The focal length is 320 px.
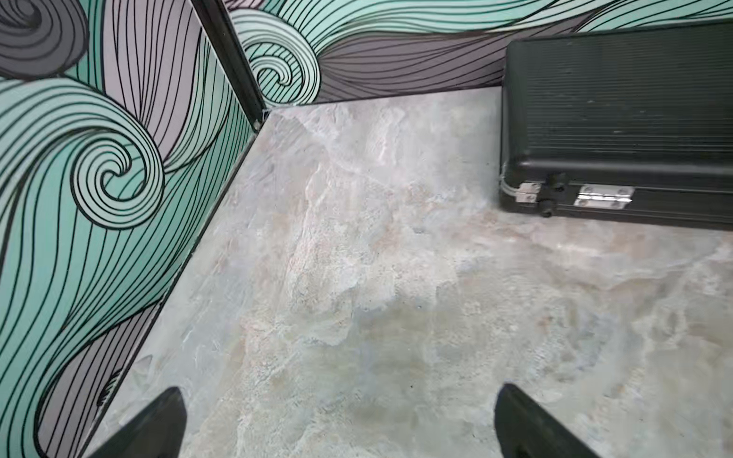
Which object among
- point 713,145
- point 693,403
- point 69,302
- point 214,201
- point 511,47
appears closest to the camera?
point 693,403

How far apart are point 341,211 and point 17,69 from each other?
12.39 inches

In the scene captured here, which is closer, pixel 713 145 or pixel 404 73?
pixel 713 145

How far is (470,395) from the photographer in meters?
0.233

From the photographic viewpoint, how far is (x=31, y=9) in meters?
0.248

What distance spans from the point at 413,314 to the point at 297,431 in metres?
0.122

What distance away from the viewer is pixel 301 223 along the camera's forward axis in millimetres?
363

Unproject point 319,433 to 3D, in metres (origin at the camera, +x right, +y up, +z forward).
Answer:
(-0.035, -0.139, 0.235)

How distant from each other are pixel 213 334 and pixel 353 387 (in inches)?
5.79

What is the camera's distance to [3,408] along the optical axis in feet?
0.807

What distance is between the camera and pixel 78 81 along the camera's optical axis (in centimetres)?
28.6

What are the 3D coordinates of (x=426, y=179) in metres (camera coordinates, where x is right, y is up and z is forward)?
(0.066, 0.053, 0.364)

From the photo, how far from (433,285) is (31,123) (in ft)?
1.249

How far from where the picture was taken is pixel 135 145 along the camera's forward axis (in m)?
0.344

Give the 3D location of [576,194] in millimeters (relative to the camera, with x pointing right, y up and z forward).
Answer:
(168, 27, 271)

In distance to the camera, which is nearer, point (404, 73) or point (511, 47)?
point (511, 47)

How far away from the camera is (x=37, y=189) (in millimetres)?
261

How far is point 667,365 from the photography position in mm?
226

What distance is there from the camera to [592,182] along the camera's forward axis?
25.9 cm

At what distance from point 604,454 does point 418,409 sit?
10.7 centimetres

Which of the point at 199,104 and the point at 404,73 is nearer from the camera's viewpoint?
the point at 199,104

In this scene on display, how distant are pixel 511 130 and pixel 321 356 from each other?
24.9 cm

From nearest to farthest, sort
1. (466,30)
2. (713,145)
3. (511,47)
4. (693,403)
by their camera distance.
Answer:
(693,403), (713,145), (511,47), (466,30)
